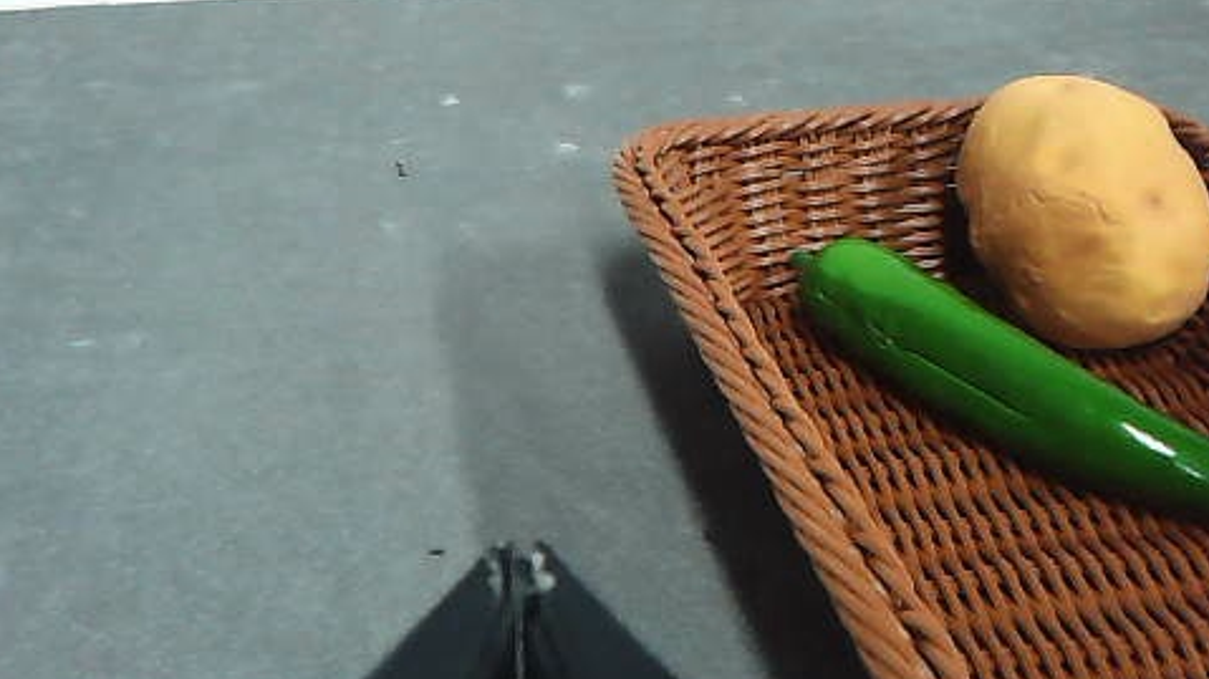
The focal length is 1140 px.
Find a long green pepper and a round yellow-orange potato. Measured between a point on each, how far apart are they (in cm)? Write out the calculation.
Long green pepper: at (1018, 387), depth ≈ 30.4 cm
Round yellow-orange potato: at (1086, 210), depth ≈ 33.1 cm
Difference in the image plane ≈ 5.9 cm
Depth difference = 33.1 − 30.4 = 2.7 cm
Distance = √(difference in the image plane² + depth difference²) = √(5.9² + 2.7²) = 6.5 cm
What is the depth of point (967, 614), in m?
0.27
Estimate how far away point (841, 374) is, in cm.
34.9
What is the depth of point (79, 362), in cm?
38.5
